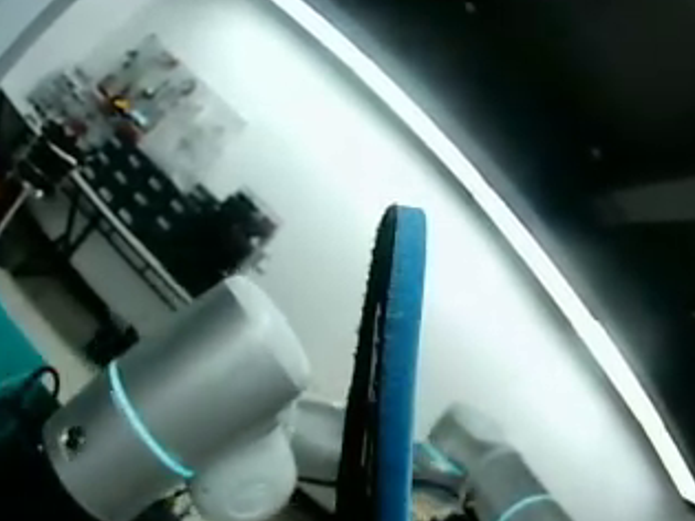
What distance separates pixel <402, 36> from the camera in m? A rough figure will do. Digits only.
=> 3.0
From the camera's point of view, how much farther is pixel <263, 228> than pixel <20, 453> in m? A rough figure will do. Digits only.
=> 2.2
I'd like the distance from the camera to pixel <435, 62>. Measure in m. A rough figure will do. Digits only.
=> 3.0
